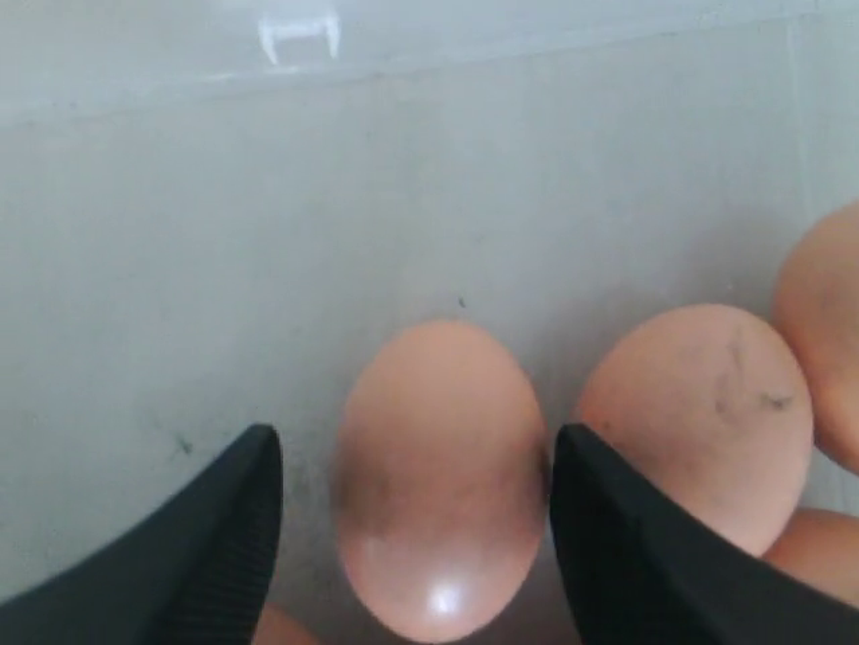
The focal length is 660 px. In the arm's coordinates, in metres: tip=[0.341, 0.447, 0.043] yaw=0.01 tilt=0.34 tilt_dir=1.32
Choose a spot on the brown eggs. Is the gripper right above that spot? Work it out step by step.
Brown eggs: at (442, 470)
Where the gripper would land: (424, 471)
Gap right in the image ≈ 0.002 m
Gap up in the image ≈ 0.003 m
Image right, in the arm's axes = (cos(yaw), sin(yaw)) = (cos(0.01), sin(0.01)) = (1.000, 0.010)
Image up, in the arm's axes = (-sin(yaw), cos(yaw)) = (-0.010, 1.000)
Move = gap right * image right + gap up * image up = 0.002 * (1.000, 0.010) + 0.003 * (-0.010, 1.000) = (0.002, 0.003) m
Goal = tip + move = (0.341, 0.447) + (0.002, 0.003) = (0.343, 0.450) m
Distance to move = sqrt(0.002^2 + 0.003^2) = 0.004 m
Lined up (within 0.02 m)? 0.004 < 0.02, so yes
